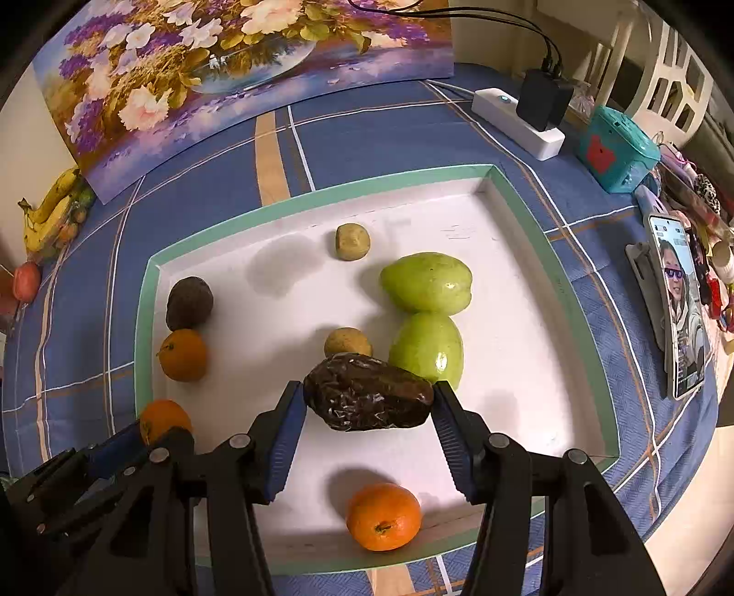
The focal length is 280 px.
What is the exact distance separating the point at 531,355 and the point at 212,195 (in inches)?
11.87

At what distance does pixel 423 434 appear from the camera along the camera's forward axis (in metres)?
0.146

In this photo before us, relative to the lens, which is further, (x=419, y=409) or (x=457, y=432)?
(x=419, y=409)

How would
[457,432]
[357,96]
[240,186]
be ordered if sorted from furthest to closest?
1. [357,96]
2. [240,186]
3. [457,432]

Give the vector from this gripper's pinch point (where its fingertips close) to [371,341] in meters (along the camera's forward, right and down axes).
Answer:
(0.039, 0.002, -0.020)

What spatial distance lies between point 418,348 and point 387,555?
113 mm

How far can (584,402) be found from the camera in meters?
0.136

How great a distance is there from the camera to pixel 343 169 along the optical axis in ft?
0.722

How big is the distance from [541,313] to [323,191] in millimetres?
172

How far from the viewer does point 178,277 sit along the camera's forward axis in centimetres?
19.7

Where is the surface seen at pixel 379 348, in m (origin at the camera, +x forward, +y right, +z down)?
(0.166, 0.008, 0.020)

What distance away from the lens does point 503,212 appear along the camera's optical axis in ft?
0.618

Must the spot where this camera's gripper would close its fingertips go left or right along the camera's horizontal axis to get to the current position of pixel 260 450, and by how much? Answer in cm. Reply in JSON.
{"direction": "left", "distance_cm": 3.2}

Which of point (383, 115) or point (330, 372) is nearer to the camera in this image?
point (330, 372)

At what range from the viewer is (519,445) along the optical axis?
6.9cm

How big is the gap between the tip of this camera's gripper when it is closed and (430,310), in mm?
53

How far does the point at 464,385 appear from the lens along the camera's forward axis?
154mm

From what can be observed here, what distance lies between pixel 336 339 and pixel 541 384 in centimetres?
13.0

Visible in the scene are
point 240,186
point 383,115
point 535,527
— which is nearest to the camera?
point 535,527

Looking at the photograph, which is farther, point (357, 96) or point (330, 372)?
point (357, 96)

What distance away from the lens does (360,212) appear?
0.665 feet

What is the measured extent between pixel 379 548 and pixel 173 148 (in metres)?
0.472

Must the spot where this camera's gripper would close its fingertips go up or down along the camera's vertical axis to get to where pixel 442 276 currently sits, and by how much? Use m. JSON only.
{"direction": "up", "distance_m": 0.056}

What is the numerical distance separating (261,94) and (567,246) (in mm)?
386

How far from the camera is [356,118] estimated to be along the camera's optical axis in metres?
0.255

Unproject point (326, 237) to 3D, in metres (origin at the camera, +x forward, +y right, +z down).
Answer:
(0.198, -0.028, -0.056)

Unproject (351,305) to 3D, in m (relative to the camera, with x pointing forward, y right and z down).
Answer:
(0.178, -0.009, -0.006)
